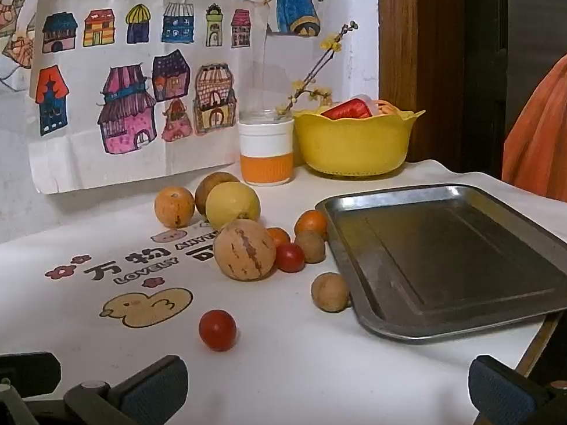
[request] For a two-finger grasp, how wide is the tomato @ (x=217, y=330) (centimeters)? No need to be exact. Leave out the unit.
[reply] 2
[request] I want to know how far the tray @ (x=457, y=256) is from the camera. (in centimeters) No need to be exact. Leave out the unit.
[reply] 38
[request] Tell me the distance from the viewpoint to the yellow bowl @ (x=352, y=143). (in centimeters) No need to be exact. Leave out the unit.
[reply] 61
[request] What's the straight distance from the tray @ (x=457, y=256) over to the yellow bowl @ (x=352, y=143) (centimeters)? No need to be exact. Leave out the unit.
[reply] 29
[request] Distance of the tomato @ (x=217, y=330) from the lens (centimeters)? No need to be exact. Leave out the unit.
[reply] 25
